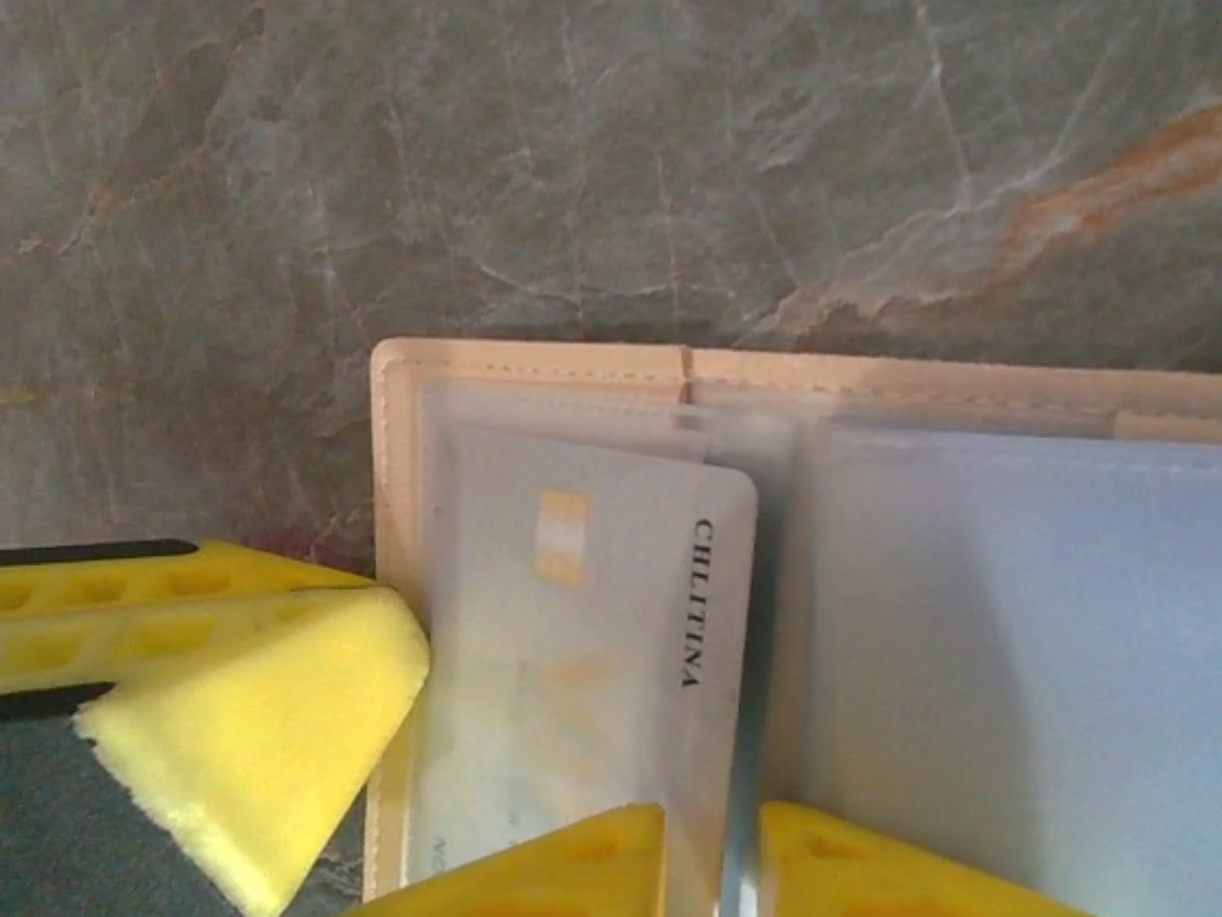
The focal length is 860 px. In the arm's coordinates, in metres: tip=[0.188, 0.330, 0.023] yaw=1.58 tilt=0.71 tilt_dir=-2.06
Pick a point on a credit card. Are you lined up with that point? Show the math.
Credit card: pixel (583, 660)
Spot straight below the gripper: (715, 843)
Error right in the picture ≈ -0.019 m
Error up in the picture ≈ 0.017 m
Picture right, in the arm's axes = (cos(yaw), sin(yaw)) = (cos(1.58), sin(1.58)) = (-0.009, 1.000)
Picture up, in the arm's axes = (-sin(yaw), cos(yaw)) = (-1.000, -0.009)
Move = error right * picture right + error up * picture up = -0.019 * (-0.009, 1.000) + 0.017 * (-1.000, -0.009) = (-0.017, -0.019) m
Target = tip + move = (0.188, 0.330) + (-0.017, -0.019) = (0.171, 0.311) m
Distance to move = sqrt((-0.017)^2 + (-0.019)^2) = 0.025 m
Lined up (within 0.02 m)? 0.025 >= 0.02, so no
